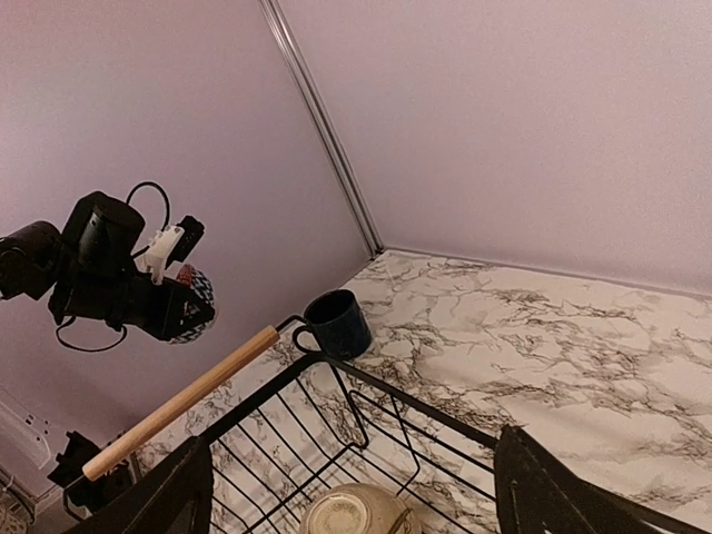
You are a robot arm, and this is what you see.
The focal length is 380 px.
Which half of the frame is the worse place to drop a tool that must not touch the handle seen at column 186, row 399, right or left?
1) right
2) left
2) left

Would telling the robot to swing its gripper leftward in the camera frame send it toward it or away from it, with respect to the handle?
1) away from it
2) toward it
2) toward it

